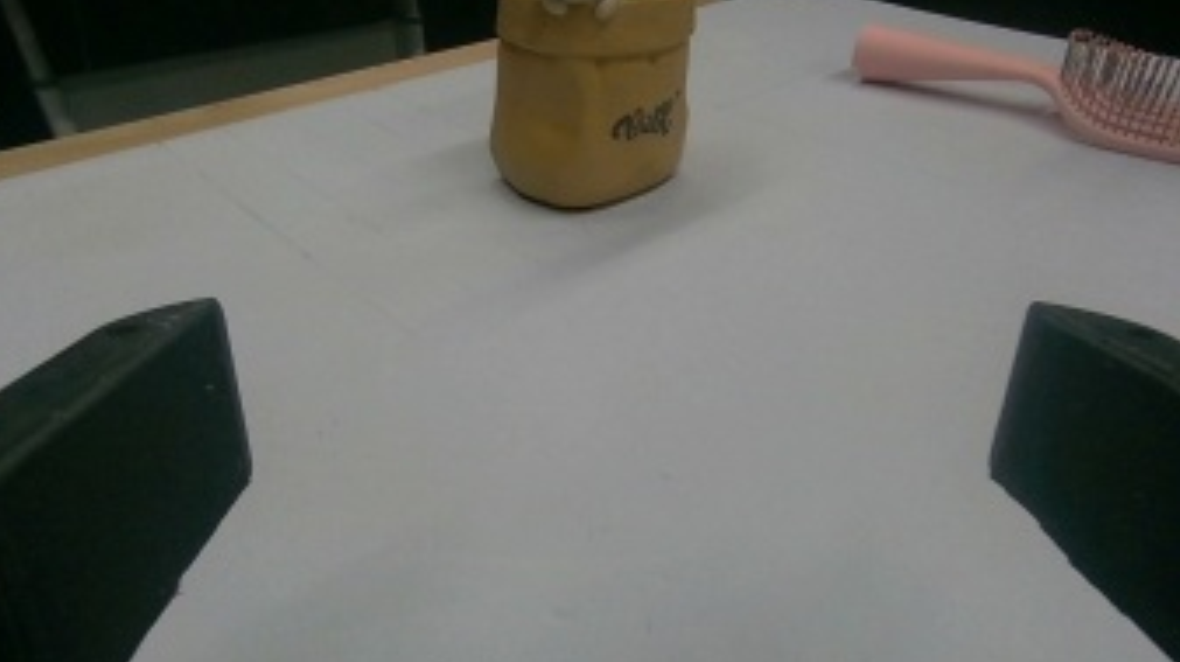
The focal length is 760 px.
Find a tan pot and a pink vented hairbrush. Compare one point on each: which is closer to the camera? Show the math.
Tan pot: at (590, 99), depth ≈ 28.1 cm
Pink vented hairbrush: at (1160, 106), depth ≈ 36.4 cm
Compare the depths: 28.1 < 36.4
Closer to the camera: tan pot
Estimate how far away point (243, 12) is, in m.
1.555
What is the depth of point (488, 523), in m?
0.180
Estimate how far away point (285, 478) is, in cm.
19.1
